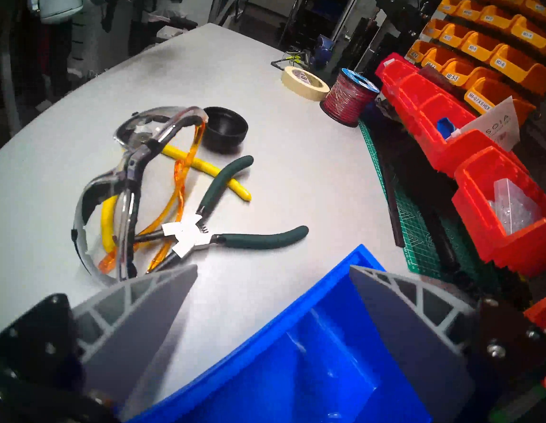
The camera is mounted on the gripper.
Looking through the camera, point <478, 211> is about 7 in away.
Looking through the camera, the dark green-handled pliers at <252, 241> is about 8 in away.
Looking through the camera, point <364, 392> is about 6 in away.
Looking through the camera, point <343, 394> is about 6 in away.
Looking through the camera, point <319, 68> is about 26 in away.
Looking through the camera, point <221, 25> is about 49 in away.
